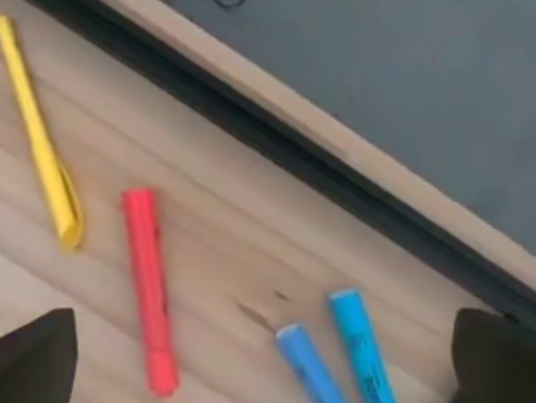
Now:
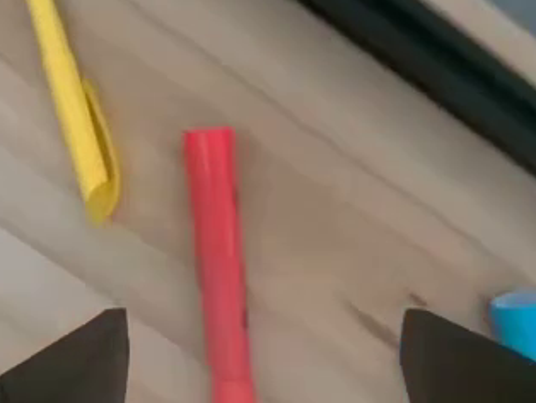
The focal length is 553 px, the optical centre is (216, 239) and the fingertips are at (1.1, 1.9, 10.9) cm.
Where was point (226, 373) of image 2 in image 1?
[154, 346]
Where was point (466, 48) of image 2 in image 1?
[300, 141]
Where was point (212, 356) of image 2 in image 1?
[144, 335]
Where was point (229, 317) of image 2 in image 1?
[155, 309]
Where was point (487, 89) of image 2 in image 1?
[315, 164]
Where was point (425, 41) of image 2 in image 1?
[277, 137]
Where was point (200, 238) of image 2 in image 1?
[135, 259]
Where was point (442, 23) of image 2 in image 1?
[290, 129]
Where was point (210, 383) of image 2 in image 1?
[144, 354]
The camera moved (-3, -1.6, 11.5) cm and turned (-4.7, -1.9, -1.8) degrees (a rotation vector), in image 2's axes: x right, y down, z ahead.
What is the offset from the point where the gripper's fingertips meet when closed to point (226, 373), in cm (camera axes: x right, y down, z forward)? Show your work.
Same point in image 1: (154, 346)
Lens distortion: small
With the camera's turn undone = (154, 346) rotated by (4.7, 1.9, 1.8) degrees = (171, 298)
Disparity in y = 298 - 373 = -75 px
Pixels from centre = 298 - 239 = 59 px
Depth = (focal length * move down - pixels from centre * move ahead) / disparity = (553 * (-1.6) - 59 * 11.5) / (-75) = (-884.8 - 678.5) / (-75) = -1563.3 / (-75) = 20.8 cm
Right of the camera = (x - centre x) * depth / focal length = (226 - 216) * 20.8 / 553 = 0.4 cm
Down from the camera = (y - centre y) * depth / focal length = (373 - 239) * 20.8 / 553 = 5.0 cm
Offset = (right, down, depth) - fingertips = (0.4, 5.0, 20.8) - (1.1, 1.9, 10.9) = (-0.7, 3.1, 9.9) cm
Would the fingertips close on that exact spot? no
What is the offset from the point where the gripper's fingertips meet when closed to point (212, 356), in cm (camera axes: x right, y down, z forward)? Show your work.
Same point in image 1: (144, 335)
Lens distortion: small
With the camera's turn undone = (144, 335) rotated by (4.7, 1.9, 1.8) degrees = (161, 287)
Disparity in y = 287 - 356 = -69 px
Pixels from centre = 287 - 239 = 48 px
Depth = (focal length * move down - pixels from centre * move ahead) / disparity = (553 * (-1.6) - 48 * 11.5) / (-69) = (-884.8 - 552) / (-69) = -1436.8 / (-69) = 20.8 cm
Right of the camera = (x - centre x) * depth / focal length = (212 - 216) * 20.8 / 553 = -0.2 cm
Down from the camera = (y - centre y) * depth / focal length = (356 - 239) * 20.8 / 553 = 4.4 cm
Offset = (right, down, depth) - fingertips = (-0.2, 4.4, 20.8) - (1.1, 1.9, 10.9) = (-1.3, 2.5, 9.9) cm
Would the fingertips close on that exact spot? no
